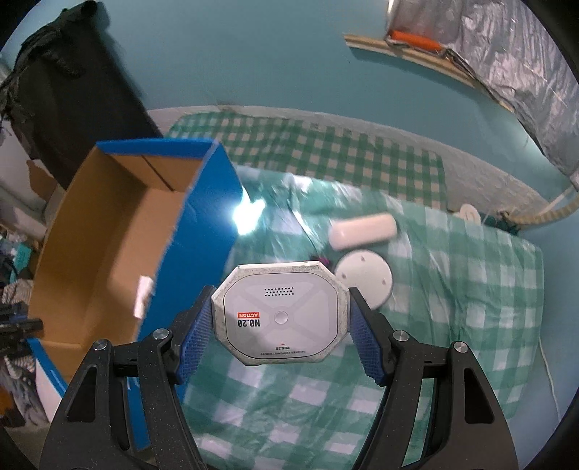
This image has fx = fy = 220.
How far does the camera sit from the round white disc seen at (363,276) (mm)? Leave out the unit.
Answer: 195
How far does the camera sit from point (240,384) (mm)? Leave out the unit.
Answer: 192
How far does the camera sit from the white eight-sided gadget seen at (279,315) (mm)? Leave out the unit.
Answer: 99
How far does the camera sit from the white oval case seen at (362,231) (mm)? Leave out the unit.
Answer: 205
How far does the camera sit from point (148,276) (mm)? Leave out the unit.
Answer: 250
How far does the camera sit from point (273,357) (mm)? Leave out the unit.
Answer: 95
